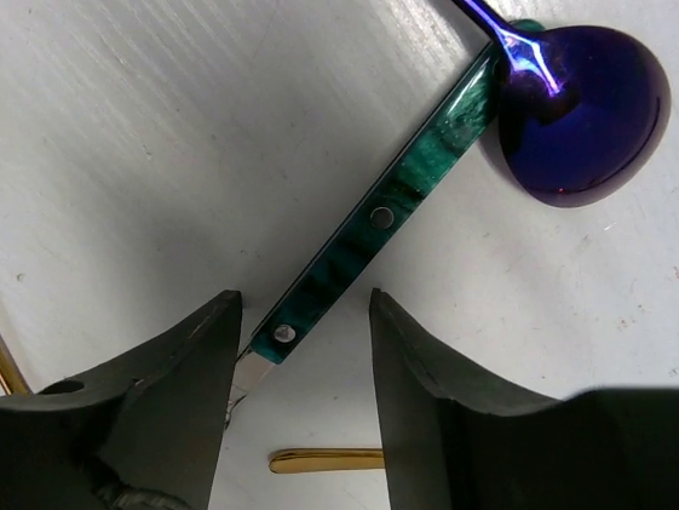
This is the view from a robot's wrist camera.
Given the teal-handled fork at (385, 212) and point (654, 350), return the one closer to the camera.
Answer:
the teal-handled fork at (385, 212)
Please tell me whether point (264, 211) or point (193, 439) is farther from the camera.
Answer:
point (264, 211)
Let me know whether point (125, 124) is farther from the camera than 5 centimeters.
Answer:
yes
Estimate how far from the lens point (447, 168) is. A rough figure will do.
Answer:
roughly 12 centimeters
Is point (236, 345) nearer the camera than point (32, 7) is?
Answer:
no
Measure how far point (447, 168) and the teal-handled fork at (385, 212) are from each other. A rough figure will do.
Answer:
roughly 2 centimeters
